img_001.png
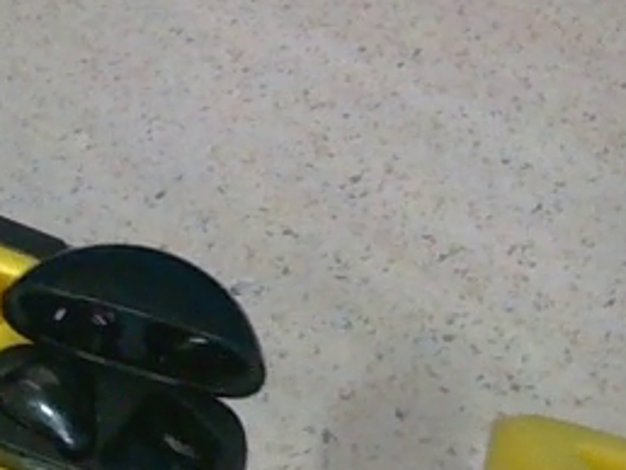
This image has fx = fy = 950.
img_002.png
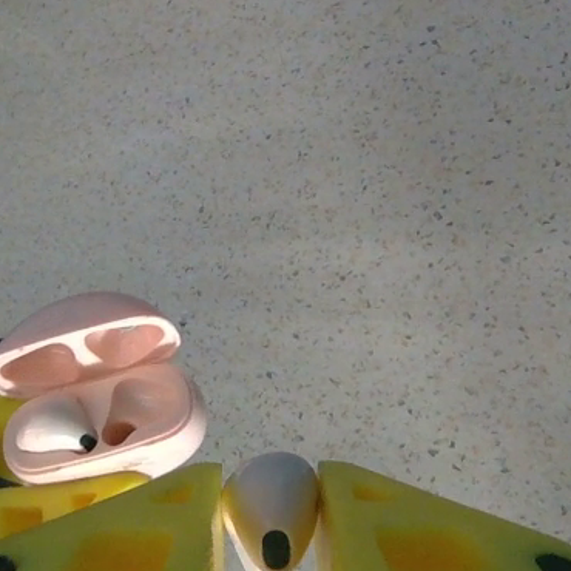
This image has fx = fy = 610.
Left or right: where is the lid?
left
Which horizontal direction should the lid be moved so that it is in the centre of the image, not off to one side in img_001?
right
